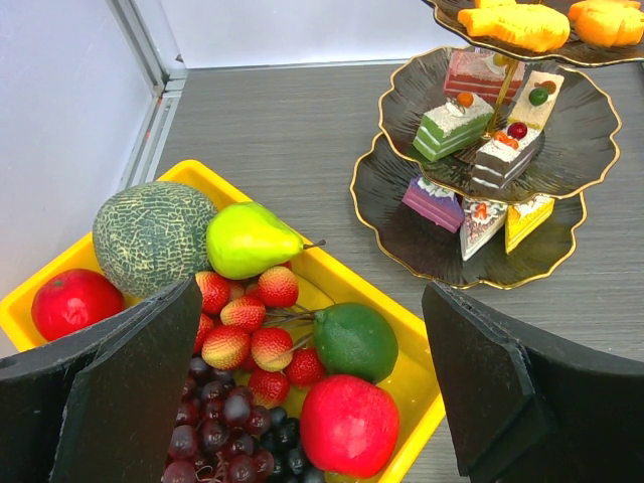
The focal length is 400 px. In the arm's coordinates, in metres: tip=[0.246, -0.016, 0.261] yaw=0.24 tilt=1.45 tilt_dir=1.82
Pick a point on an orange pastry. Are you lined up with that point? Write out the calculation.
Orange pastry: at (533, 27)
Where the gripper would land, going straight down: (333, 394)
Offset right in the picture ≈ 0.126 m
Offset up in the picture ≈ 0.157 m
Picture right, in the arm's axes = (cos(yaw), sin(yaw)) = (cos(0.24), sin(0.24)) = (0.971, 0.238)
Picture up, in the arm's axes = (-sin(yaw), cos(yaw)) = (-0.238, 0.971)
Move = offset right × picture right + offset up × picture up = 0.126 × (0.971, 0.238) + 0.157 × (-0.238, 0.971) = (0.085, 0.182) m
Target = tip + move = (0.246, -0.016) + (0.085, 0.182) = (0.331, 0.166) m
Distance to move = √(0.085² + 0.182²) = 0.201 m
Lined up (within 0.02 m)? 0.201 ≥ 0.02, so no
